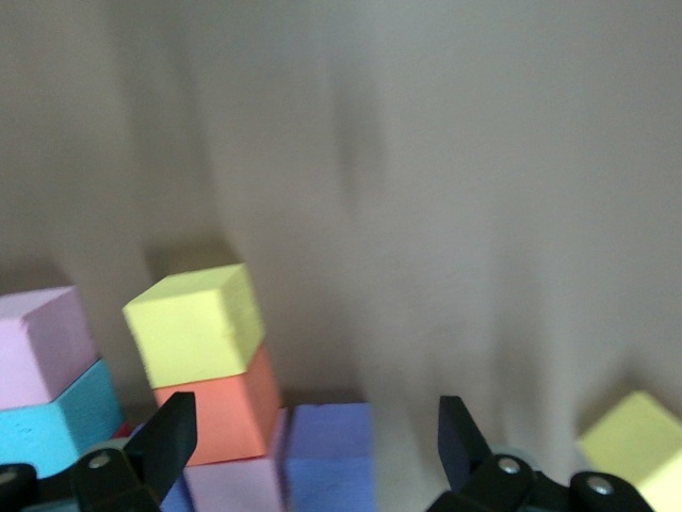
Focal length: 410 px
How far is it from the point at (161, 113) over to the point at (581, 370)?
(A) 735 mm
(B) 360 mm
(B)
How far off is the point at (161, 113) from whoever took this picture?
(A) 496 mm
(B) 277 mm
(C) 154 mm
(D) 890 mm
(B)
What depth does the camera see the point at (318, 242) at?
(A) 173 mm
(B) 297 mm
(B)
Give me the depth of the point at (308, 21).
(A) 88 mm
(B) 259 mm
(C) 151 mm
(D) 445 mm
(B)
The point at (418, 491) or the point at (506, 236), which one's closer?
(A) the point at (418, 491)
(B) the point at (506, 236)
(B)
